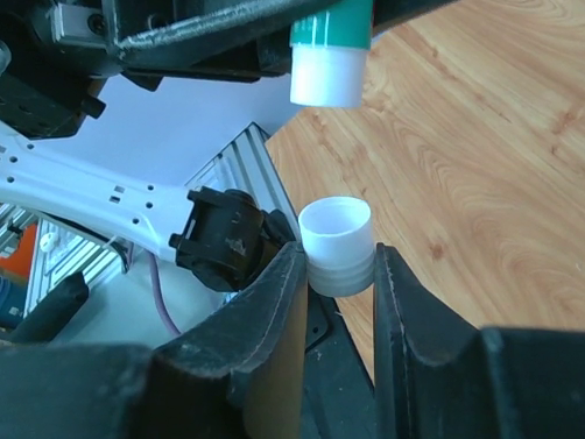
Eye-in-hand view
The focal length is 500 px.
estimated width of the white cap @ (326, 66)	1.7 centimeters
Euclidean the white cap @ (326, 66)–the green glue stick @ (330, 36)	0.7 centimeters
